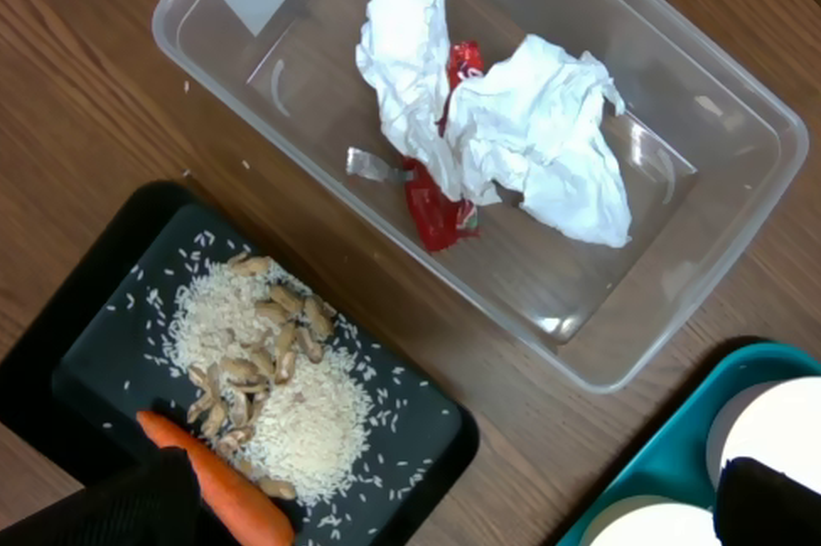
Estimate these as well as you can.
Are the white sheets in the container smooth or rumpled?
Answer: They are crumpled and creased.
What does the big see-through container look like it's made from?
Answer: Clear plastic
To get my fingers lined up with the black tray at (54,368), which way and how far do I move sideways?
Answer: 27.7 cm left.
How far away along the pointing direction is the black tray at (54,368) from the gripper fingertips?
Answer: 23.7 cm.
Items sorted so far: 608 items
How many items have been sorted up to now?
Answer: 608 items
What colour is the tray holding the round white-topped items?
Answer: Teal
